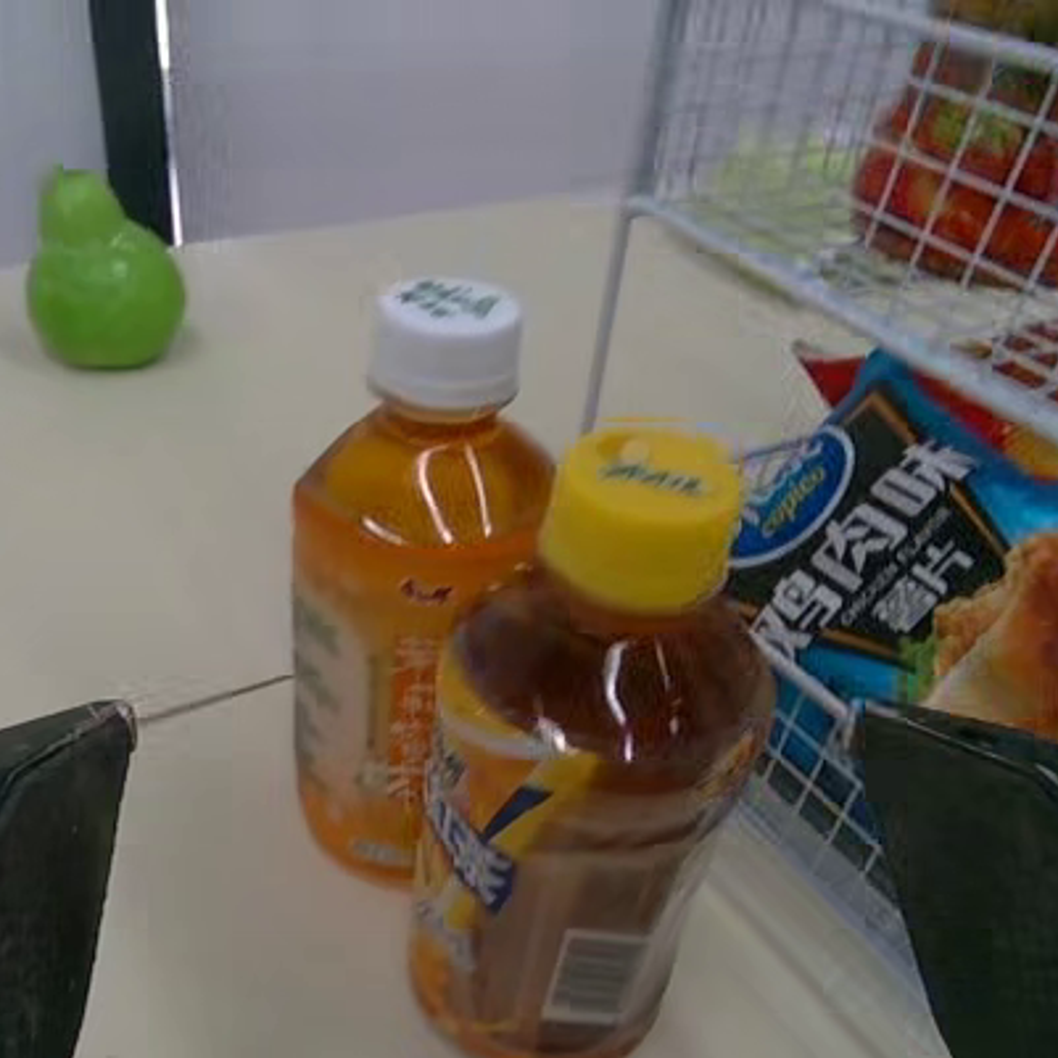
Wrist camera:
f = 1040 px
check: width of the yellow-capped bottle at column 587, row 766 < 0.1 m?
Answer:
Yep.
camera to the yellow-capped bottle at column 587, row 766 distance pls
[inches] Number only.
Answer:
6.9
